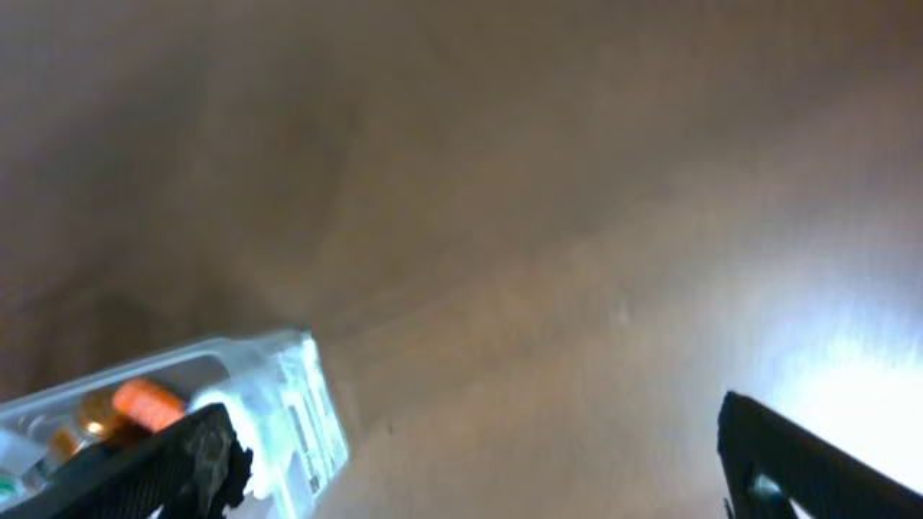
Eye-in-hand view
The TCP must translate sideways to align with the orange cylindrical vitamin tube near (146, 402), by 233 mm to the left.
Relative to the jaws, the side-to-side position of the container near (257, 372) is 117 mm to the left.
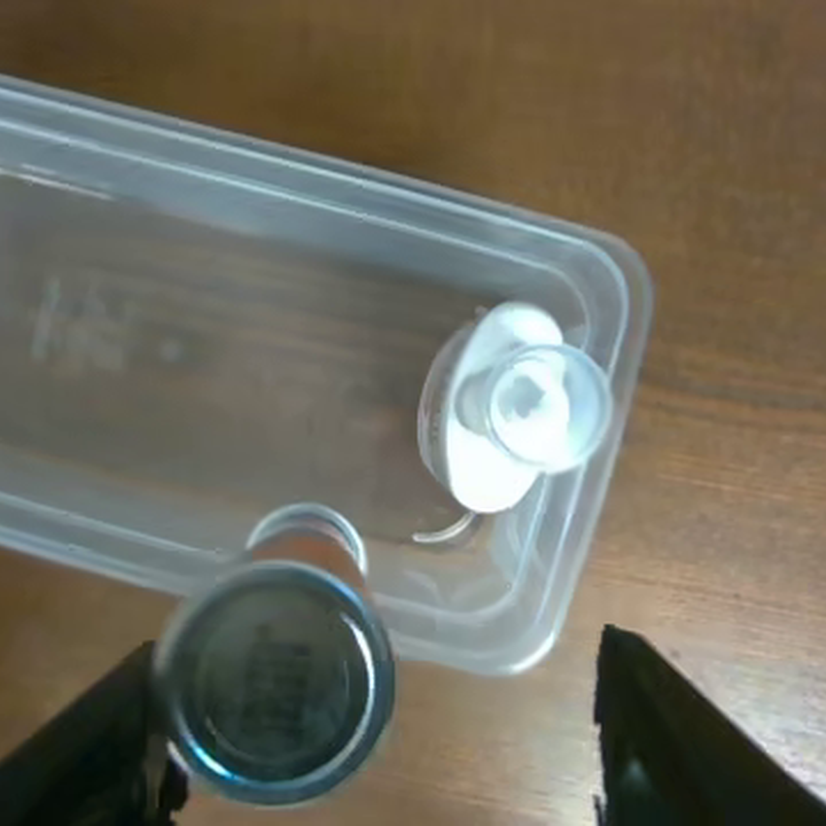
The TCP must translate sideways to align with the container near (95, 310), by 114 mm to the left.
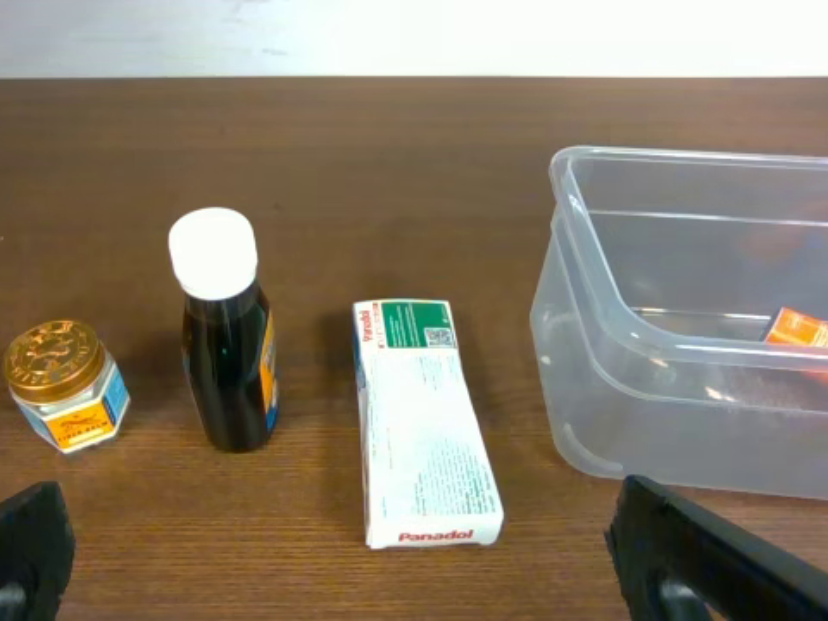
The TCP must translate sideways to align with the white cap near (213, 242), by 47 mm to the left.
